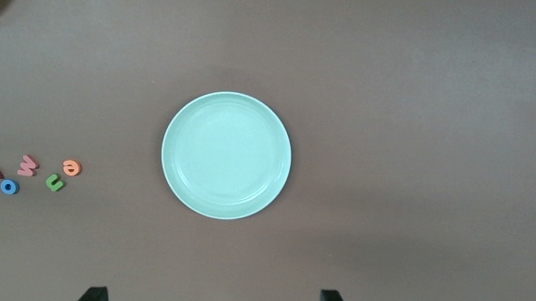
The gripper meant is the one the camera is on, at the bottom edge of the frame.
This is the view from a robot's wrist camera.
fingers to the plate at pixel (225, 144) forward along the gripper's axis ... 16.2 in.
